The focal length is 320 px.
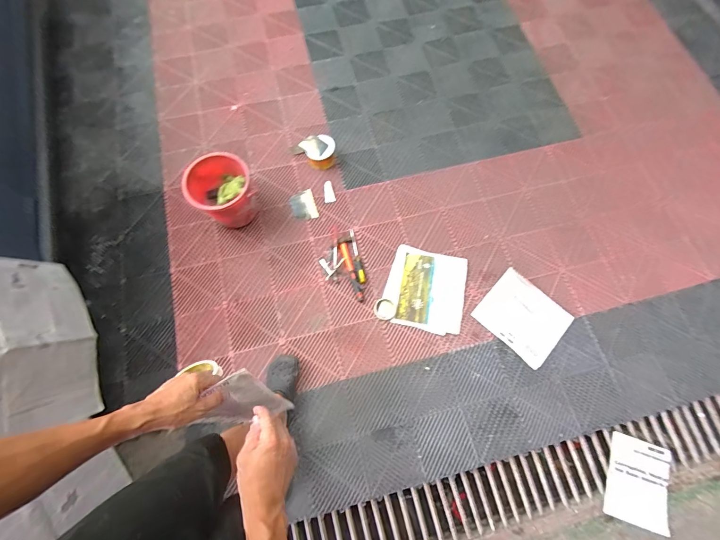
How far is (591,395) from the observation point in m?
1.231

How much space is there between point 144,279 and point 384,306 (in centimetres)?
106.7

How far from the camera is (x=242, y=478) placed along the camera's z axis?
18.03 inches

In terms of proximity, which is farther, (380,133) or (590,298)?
(380,133)

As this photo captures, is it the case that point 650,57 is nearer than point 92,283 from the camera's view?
No

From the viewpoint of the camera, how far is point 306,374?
124.2cm

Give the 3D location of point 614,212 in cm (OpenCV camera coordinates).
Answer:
(116.1, -26.4, 147.2)

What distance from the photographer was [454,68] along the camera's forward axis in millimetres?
1711

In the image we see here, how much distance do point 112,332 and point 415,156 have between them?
1.536 meters

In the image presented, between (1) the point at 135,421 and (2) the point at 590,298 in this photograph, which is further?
(2) the point at 590,298

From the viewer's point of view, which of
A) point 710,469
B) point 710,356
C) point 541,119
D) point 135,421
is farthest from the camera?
point 541,119

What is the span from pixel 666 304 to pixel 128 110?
113.82 inches

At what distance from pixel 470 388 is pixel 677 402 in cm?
80.8

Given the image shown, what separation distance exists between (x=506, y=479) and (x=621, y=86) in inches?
79.86

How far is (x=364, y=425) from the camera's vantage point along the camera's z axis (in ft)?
3.896

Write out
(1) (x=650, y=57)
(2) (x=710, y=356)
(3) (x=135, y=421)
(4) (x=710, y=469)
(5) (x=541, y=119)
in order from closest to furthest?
1. (3) (x=135, y=421)
2. (4) (x=710, y=469)
3. (2) (x=710, y=356)
4. (5) (x=541, y=119)
5. (1) (x=650, y=57)

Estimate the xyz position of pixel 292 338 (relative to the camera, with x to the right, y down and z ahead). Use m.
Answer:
(-0.269, 0.275, 1.291)

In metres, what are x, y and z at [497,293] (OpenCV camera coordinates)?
(0.564, 0.096, 1.328)

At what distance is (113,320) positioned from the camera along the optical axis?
1.349 m

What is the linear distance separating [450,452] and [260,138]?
1.619 meters

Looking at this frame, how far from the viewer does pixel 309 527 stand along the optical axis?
120.3cm

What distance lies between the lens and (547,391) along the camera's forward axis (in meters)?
1.219

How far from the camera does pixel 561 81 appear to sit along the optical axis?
5.730 feet
